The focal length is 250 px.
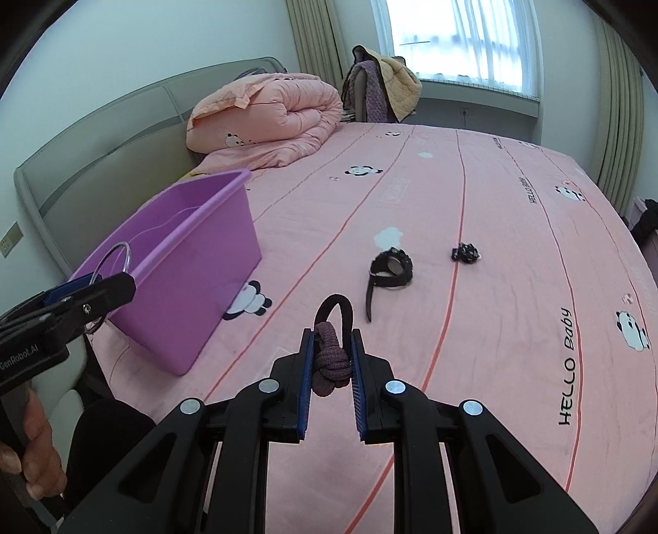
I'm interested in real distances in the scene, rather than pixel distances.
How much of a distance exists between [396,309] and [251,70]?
50.45 inches

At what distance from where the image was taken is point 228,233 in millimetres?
387

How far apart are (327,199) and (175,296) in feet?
1.59

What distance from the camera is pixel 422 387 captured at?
0.886ft

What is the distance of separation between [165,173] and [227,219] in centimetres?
100.9

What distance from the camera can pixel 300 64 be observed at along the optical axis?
5.788 ft

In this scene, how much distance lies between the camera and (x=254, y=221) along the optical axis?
0.65 metres

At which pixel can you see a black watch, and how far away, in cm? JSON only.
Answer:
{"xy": [389, 267], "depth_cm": 42.3}

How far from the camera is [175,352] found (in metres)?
0.30

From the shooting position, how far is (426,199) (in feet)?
1.93

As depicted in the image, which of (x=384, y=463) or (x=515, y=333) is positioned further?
(x=515, y=333)

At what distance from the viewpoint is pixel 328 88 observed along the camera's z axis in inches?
42.26

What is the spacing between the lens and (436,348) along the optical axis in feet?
1.00

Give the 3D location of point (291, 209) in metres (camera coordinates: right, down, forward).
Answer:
(-0.104, -0.188, 0.651)

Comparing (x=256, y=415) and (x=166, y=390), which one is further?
(x=166, y=390)

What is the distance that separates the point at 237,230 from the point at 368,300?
251 millimetres

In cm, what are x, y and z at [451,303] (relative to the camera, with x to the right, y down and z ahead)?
(18.3, 3.6, 35.3)

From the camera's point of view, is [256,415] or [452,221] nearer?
[256,415]

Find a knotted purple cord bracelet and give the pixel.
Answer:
(331, 360)
